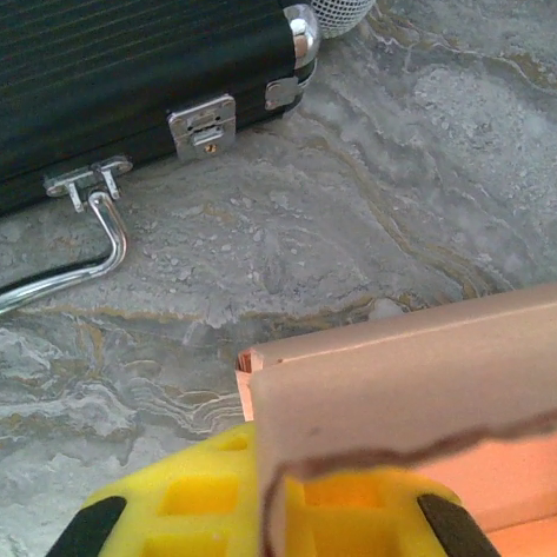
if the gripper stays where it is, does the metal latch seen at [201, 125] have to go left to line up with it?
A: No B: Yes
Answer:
A
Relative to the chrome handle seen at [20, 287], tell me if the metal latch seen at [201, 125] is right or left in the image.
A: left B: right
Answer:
B
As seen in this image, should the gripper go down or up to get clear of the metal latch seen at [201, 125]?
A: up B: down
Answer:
B
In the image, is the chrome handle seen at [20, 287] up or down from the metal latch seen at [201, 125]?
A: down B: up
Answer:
A
